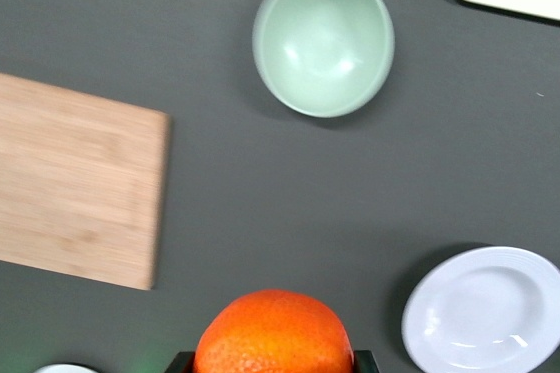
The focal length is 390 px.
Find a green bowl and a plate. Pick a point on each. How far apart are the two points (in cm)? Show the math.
Green bowl: pixel (322, 46), depth ≈ 42.9 cm
Plate: pixel (487, 316), depth ≈ 53.9 cm
Difference in the image plane ≈ 40.0 cm
Depth difference = 53.9 − 42.9 = 11.0 cm
Straight-line distance = √(difference in the image plane² + depth difference²) = √(40.0² + 11.0²) = 41.5 cm
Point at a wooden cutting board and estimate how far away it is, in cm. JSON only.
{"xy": [71, 163], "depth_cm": 47.1}
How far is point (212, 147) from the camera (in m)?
0.47
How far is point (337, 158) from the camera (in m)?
0.48
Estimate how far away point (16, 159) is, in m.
0.47
